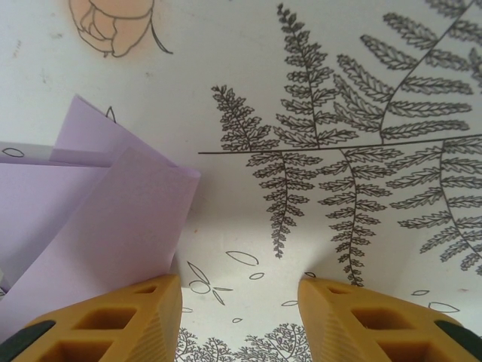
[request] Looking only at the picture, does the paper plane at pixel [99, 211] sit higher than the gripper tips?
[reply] yes
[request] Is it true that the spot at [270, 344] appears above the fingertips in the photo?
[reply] no
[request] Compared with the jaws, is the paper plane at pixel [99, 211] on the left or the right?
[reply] left
